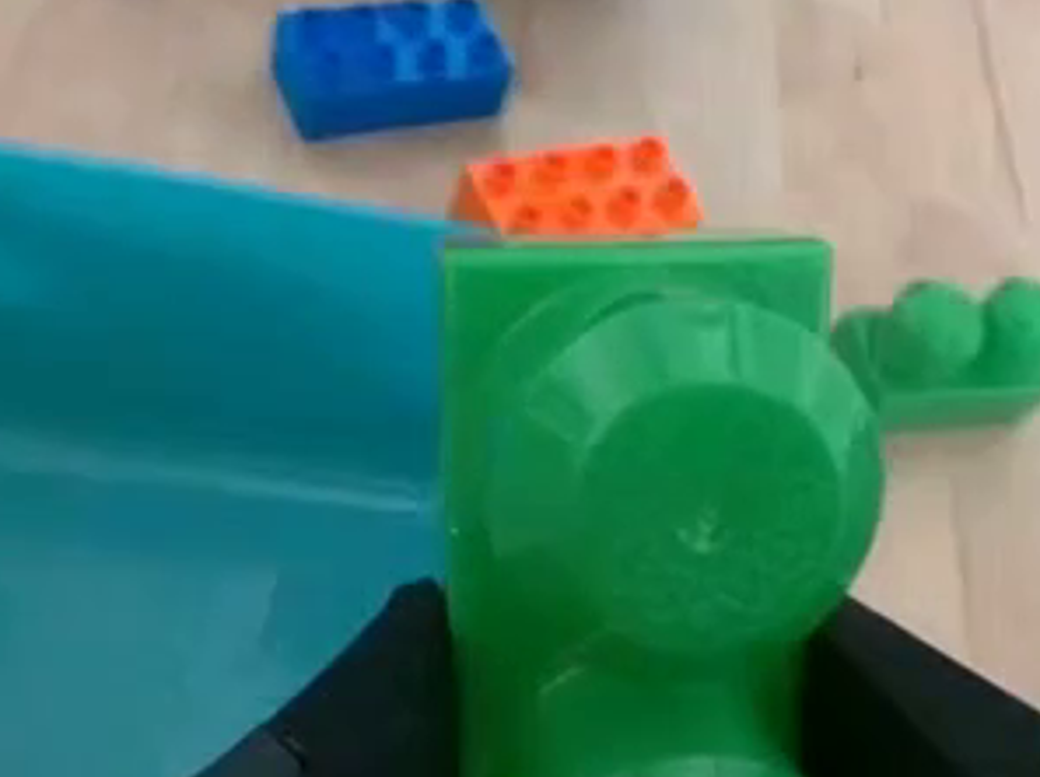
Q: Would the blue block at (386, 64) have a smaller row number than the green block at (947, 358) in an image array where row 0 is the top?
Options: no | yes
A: yes
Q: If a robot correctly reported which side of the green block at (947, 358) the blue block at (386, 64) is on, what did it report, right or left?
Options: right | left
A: left
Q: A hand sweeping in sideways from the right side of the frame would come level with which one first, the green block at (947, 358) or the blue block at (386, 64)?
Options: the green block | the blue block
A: the green block
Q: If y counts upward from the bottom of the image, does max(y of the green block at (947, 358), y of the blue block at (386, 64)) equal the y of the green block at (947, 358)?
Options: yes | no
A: no
